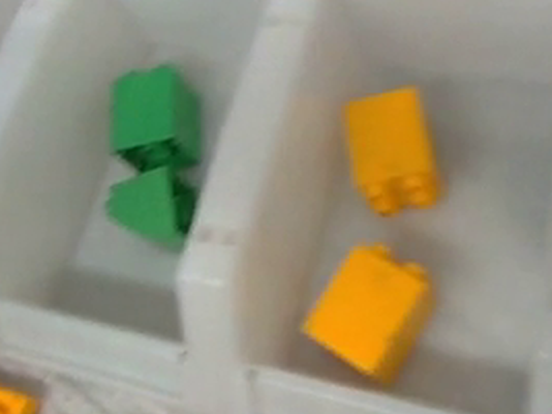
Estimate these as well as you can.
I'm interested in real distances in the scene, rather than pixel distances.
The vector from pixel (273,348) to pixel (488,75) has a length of 14.3 cm.
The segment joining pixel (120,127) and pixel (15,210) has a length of 5.8 cm.
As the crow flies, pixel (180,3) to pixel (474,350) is 19.6 cm.
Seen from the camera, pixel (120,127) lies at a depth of 37.1 cm.
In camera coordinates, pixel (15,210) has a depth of 35.1 cm.
